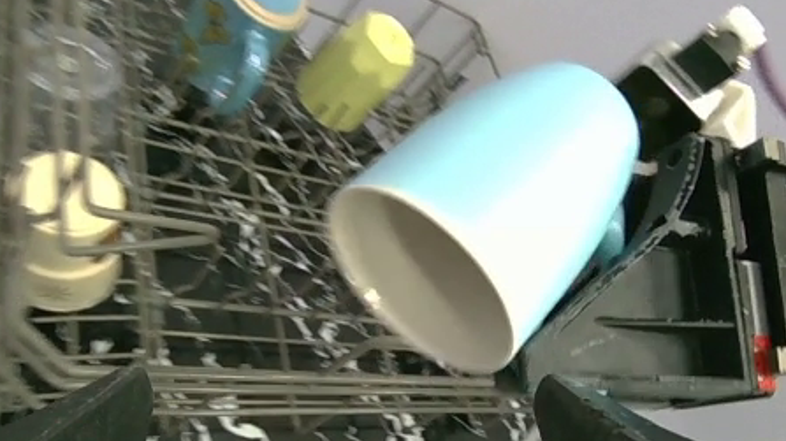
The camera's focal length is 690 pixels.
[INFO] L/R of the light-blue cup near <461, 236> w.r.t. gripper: right
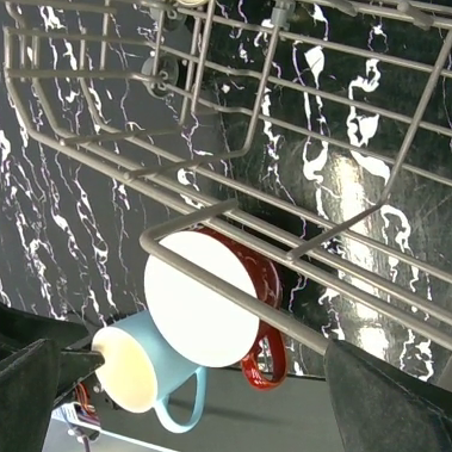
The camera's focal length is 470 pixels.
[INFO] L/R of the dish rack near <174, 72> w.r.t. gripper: left
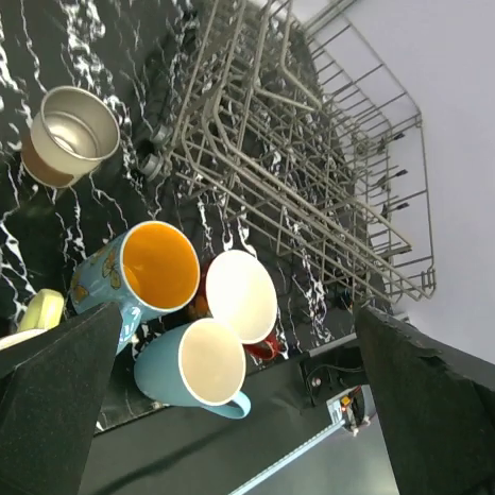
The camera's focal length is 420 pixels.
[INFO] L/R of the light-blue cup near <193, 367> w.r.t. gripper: left
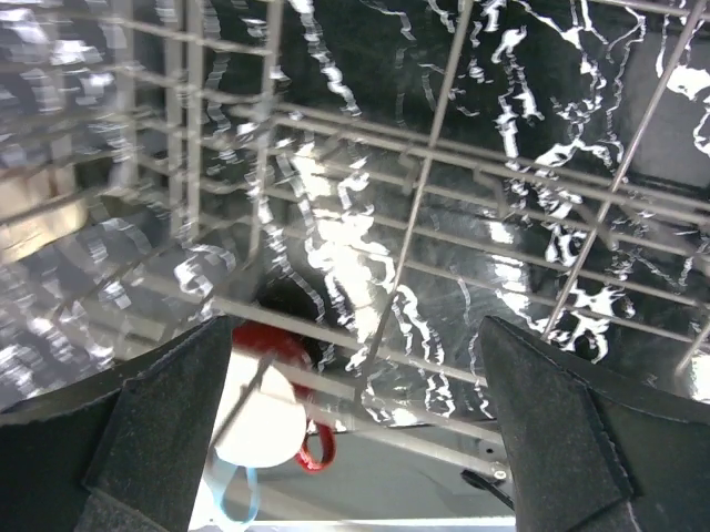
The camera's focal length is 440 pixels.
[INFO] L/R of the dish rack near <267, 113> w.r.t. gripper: left
